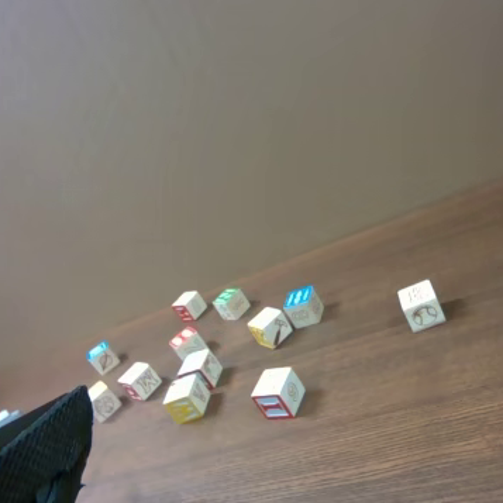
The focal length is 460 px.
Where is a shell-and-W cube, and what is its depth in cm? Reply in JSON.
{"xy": [268, 326], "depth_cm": 47.1}
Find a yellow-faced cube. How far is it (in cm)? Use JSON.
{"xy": [186, 398], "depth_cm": 42.3}
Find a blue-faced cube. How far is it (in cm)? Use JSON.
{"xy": [303, 306], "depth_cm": 47.4}
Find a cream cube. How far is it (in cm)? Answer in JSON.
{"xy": [278, 395], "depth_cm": 36.5}
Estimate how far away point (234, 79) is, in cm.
56.7
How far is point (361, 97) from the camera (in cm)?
56.2
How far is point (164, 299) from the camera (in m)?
0.73
